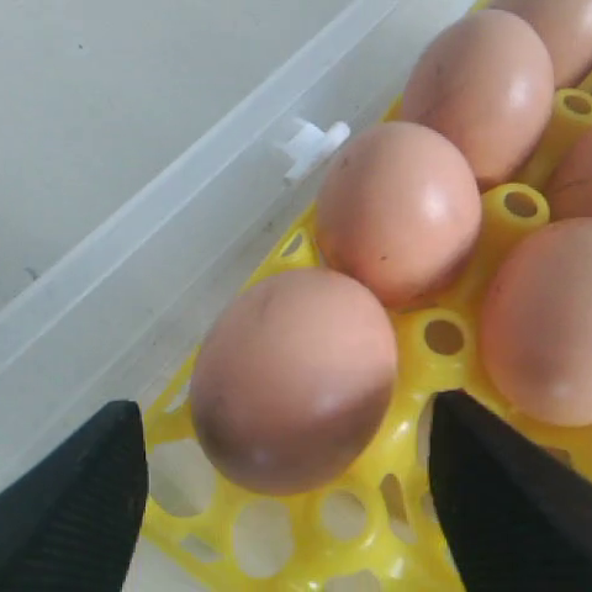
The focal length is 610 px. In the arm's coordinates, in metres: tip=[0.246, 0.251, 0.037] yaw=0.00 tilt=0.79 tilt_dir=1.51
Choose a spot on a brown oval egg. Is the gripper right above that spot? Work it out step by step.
Brown oval egg: pixel (292, 381)
Spot straight below the gripper: (285, 443)
Offset right in the image ≈ 0.001 m
Offset up in the image ≈ 0.011 m
Image right, in the arm's axes = (cos(yaw), sin(yaw)) = (cos(0.00), sin(0.00)) = (1.000, 0.000)
Image up, in the arm's axes = (-sin(yaw), cos(yaw)) = (0.000, 1.000)
Move = offset right × image right + offset up × image up = 0.001 × (1.000, 0.000) + 0.011 × (0.000, 1.000) = (0.001, 0.011) m
Goal = tip + move = (0.246, 0.251) + (0.001, 0.011) = (0.247, 0.262) m
Length of the move = √(0.001² + 0.011²) = 0.011 m
Lined up (within 0.02 m)? 0.011 < 0.02, so yes
